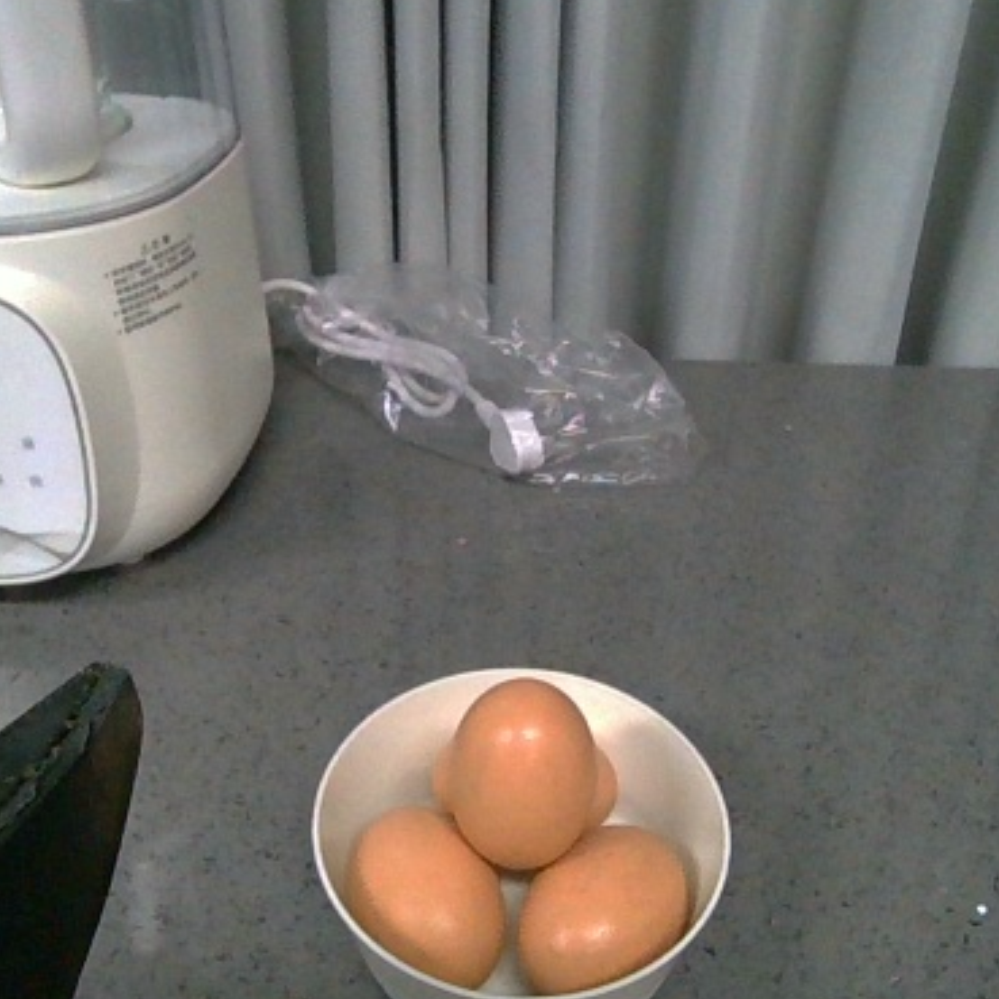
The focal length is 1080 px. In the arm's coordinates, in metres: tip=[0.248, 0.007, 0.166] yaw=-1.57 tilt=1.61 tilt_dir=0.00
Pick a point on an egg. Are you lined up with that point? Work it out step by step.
Egg: pixel (523, 770)
Going straight down, the gripper lands: below the image
Error right in the image ≈ 0.003 m
Error up in the image ≈ 0.141 m
Image right, in the arm's axes = (cos(yaw), sin(yaw)) = (cos(-1.57), sin(-1.57)) = (0.001, -1.000)
Image up, in the arm's axes = (-sin(yaw), cos(yaw)) = (1.000, 0.001)
Move = error right · image right + error up · image up = 0.003 · (0.001, -1.000) + 0.141 · (1.000, 0.001) = (0.141, -0.003) m
Target = tip + move = (0.248, 0.007) + (0.141, -0.003) = (0.389, 0.004) m
Length of the move = √(0.141² + (-0.003)²) = 0.141 m
Lined up (within 0.02 m)? 0.141 ≥ 0.02, so no
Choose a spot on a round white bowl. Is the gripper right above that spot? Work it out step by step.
Round white bowl: pixel (664, 753)
Going straight down, the gripper lands: below the image
Error right in the image ≈ 0.048 m
Error up in the image ≈ 0.177 m
Image right, in the arm's axes = (cos(yaw), sin(yaw)) = (cos(-1.57), sin(-1.57)) = (0.001, -1.000)
Image up, in the arm's axes = (-sin(yaw), cos(yaw)) = (1.000, 0.001)
Move = error right · image right + error up · image up = 0.048 · (0.001, -1.000) + 0.177 · (1.000, 0.001) = (0.177, -0.048) m
Target = tip + move = (0.248, 0.007) + (0.177, -0.048) = (0.425, -0.041) m
Length of the move = √(0.177² + (-0.048)²) = 0.183 m
Lined up (within 0.02 m)? 0.183 ≥ 0.02, so no
